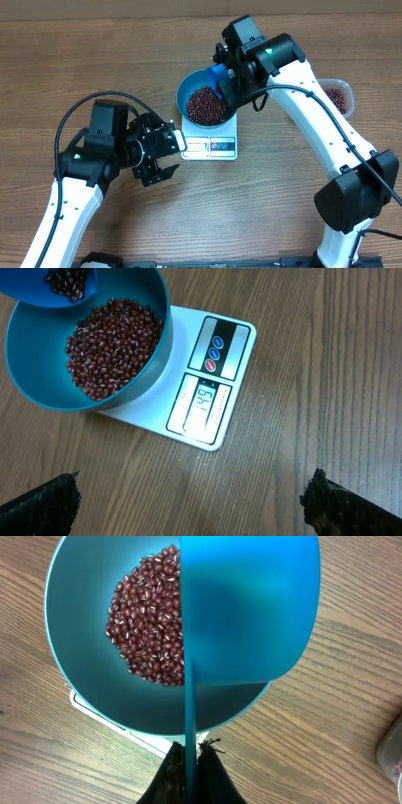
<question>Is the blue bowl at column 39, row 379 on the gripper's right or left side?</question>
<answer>Left</answer>
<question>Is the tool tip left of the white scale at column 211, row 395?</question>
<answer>Yes</answer>
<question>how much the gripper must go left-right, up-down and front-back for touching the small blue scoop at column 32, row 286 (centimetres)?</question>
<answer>16.3cm to the left, then 7.2cm up, then 19.4cm forward</answer>
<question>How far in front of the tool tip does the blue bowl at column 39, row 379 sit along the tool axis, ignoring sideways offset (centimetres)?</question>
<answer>Roughly 15.6cm</answer>
